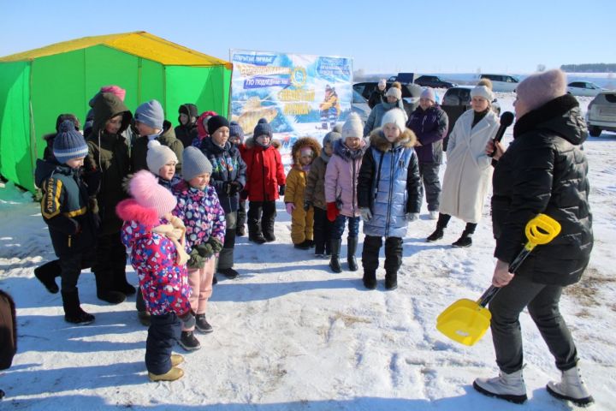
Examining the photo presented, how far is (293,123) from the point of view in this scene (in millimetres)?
8180

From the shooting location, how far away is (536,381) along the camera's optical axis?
9.38 ft

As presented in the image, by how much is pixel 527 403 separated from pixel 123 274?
11.0 ft

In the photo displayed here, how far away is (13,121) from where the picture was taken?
704cm

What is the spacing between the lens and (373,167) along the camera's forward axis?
4.06 meters

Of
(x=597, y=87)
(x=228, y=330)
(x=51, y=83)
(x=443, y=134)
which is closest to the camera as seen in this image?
(x=228, y=330)

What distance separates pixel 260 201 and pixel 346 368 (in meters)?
2.69

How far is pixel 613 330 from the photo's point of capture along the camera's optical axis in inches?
137

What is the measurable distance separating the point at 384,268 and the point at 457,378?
1.61m

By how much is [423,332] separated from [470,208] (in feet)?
6.84

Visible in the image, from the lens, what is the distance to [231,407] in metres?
2.63

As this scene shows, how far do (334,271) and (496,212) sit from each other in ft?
7.55

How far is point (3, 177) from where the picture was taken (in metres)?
7.67

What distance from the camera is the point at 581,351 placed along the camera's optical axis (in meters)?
3.21

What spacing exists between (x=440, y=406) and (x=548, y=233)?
1.21 m

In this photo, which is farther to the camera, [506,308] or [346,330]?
[346,330]

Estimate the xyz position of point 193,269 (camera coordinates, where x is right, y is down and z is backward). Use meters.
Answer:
(-0.82, 0.46, -3.16)

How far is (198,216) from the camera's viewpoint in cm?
315

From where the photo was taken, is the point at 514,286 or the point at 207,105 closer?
the point at 514,286

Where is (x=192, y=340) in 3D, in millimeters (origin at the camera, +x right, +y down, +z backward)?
(-834, 969, -3176)

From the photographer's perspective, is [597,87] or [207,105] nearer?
[207,105]

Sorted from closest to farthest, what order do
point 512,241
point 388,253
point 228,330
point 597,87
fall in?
point 512,241
point 228,330
point 388,253
point 597,87

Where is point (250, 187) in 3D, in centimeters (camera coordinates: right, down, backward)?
(-68, -21, -522)
